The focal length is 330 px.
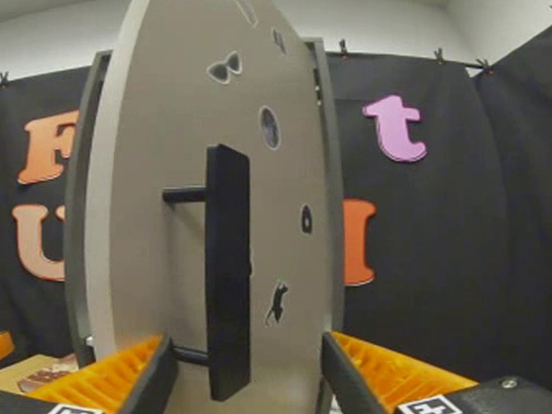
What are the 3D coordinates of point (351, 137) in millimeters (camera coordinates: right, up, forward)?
(222, 230, 933)

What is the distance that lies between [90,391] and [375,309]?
90.1cm

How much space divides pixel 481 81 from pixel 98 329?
4.445 ft

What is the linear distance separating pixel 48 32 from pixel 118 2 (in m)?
0.439

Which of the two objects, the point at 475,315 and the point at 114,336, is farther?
the point at 475,315

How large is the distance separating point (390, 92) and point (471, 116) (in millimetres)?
322

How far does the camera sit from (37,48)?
47.30 inches

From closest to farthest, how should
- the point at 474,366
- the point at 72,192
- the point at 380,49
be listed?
1. the point at 72,192
2. the point at 474,366
3. the point at 380,49

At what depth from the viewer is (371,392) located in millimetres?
92

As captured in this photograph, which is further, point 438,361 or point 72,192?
point 438,361

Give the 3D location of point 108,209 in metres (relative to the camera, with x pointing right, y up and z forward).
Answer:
(-0.073, -0.001, 0.133)

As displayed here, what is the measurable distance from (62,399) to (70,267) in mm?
439

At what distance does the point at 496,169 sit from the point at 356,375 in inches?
44.02

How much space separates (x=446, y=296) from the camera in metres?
0.871

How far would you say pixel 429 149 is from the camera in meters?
0.933

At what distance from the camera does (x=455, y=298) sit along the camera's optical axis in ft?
2.854

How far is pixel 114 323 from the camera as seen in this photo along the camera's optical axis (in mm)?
124

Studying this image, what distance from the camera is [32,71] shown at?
1.181 metres

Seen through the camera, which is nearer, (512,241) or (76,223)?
(76,223)

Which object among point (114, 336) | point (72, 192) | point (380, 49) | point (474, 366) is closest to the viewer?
point (114, 336)

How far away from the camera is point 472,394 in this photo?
6.7cm

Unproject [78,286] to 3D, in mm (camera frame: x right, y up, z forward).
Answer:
(-312, -142, 444)

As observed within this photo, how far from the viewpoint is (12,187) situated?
91.2 cm
